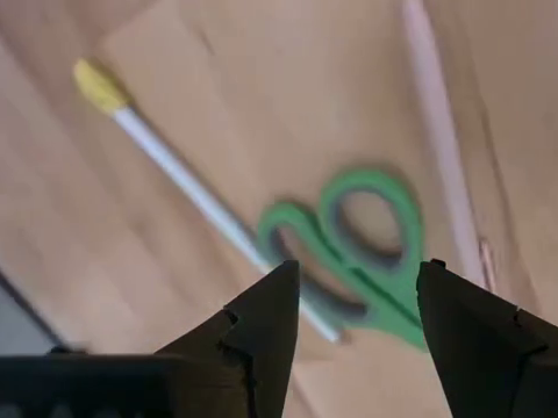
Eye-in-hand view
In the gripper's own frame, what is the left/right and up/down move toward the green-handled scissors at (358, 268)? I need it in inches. Right by 0.1in, down by 1.0in
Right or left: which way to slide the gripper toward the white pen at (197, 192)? Left
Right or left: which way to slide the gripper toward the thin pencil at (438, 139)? Right
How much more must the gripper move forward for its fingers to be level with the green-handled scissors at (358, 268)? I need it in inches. Roughly 2.0in
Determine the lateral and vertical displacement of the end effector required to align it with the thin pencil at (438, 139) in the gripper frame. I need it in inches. Right by 1.1in, up by 1.3in
